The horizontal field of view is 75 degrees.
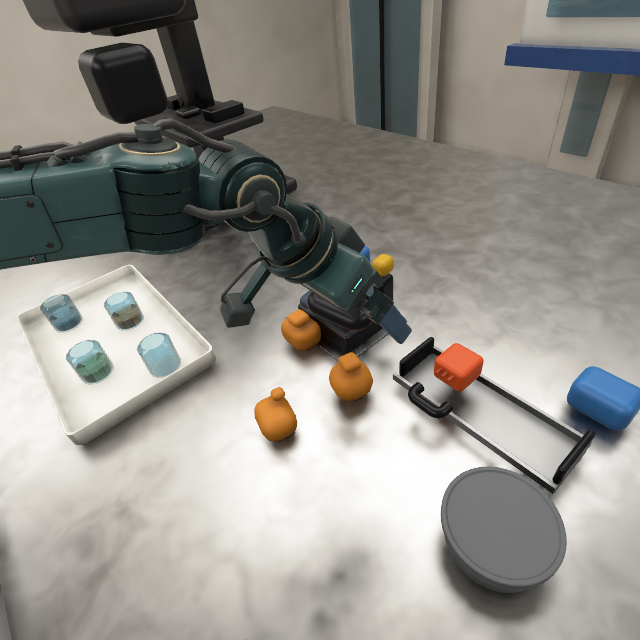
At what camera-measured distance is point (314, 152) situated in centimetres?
151.5

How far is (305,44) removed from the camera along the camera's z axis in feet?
11.39

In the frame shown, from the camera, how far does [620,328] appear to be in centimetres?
71.4

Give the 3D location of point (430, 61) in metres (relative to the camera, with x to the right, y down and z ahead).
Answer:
(0.752, -1.759, 2.833)

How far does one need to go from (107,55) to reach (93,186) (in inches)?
32.48

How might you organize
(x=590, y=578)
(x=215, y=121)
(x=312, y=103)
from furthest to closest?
(x=312, y=103) > (x=215, y=121) > (x=590, y=578)

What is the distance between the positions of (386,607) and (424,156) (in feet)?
4.20

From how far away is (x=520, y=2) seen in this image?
8.089ft

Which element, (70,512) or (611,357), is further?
(611,357)

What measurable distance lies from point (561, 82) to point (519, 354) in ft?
8.53

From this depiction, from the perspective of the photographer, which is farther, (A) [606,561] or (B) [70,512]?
(B) [70,512]

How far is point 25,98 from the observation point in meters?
2.49

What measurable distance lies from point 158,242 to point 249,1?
3.62 meters

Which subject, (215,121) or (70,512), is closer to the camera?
(70,512)

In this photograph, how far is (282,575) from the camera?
488mm

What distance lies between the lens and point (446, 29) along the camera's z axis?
2.88 metres

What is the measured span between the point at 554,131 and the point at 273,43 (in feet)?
7.23

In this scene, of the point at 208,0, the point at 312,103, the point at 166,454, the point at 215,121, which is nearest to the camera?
the point at 166,454

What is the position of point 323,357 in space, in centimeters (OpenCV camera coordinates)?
(0.6, 6.7, 74.4)

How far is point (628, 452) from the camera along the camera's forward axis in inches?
21.69

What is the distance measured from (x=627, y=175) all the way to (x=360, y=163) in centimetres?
205.3

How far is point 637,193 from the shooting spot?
3.416ft

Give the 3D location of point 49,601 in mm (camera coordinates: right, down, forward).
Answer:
(-322, 336, 496)
